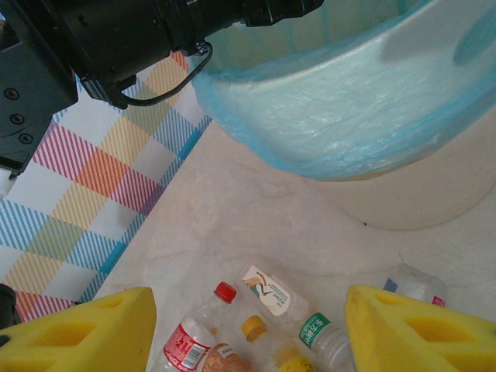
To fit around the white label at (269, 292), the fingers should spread 29 mm.
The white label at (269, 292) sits 384 mm from the camera.
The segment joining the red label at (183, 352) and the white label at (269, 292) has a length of 153 mm.
